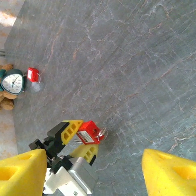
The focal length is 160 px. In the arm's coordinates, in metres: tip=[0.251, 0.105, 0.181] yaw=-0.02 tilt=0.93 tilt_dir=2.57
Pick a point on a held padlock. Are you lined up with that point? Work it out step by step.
Held padlock: at (89, 132)
Going straight down, the gripper lands at: (192, 122)
Gap right in the image ≈ -0.139 m
Gap up in the image ≈ -0.028 m
Image right, in the arm's axes = (cos(yaw), sin(yaw)) = (cos(-0.02), sin(-0.02)) = (1.000, -0.020)
Image up, in the arm's axes = (-sin(yaw), cos(yaw)) = (0.020, 1.000)
Move = gap right × image right + gap up × image up = -0.139 × (1.000, -0.020) + (-0.028) × (0.020, 1.000) = (-0.140, -0.025) m
New position = tip + move = (0.251, 0.105) + (-0.140, -0.025) = (0.111, 0.080) m
Distance to move = √((-0.140)² + (-0.025)²) = 0.142 m
Lined up (within 0.02 m)? 0.142 ≥ 0.02, so no
